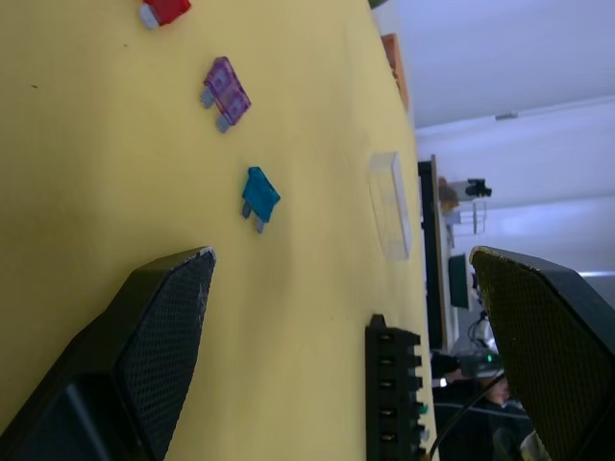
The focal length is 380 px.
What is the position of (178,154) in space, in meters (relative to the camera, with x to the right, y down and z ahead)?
(-0.035, -0.020, 0.101)

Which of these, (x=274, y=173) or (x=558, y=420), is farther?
(x=274, y=173)

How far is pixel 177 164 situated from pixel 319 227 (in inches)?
4.14

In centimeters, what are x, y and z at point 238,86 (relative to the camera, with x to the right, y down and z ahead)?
(-2.3, -4.8, 12.5)

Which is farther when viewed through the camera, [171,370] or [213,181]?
[213,181]

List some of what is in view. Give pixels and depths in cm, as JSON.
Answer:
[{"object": "yellow mat", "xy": [115, 153], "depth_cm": 8.3}, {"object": "black fuse box", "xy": [395, 395], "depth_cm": 24.3}]

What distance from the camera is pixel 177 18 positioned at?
4.11 inches

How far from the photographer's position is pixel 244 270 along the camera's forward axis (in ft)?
0.409

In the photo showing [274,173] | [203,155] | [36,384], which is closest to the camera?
[36,384]

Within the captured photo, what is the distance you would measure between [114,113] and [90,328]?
4.8 cm

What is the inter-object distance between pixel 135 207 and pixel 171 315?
0.029 metres

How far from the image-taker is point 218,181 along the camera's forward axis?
0.117 metres

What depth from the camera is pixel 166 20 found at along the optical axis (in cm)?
9.8

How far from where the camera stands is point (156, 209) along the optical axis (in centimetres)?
9.2

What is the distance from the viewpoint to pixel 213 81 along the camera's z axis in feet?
0.378

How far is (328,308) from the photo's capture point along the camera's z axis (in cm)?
19.8

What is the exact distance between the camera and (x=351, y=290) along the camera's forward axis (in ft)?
0.800
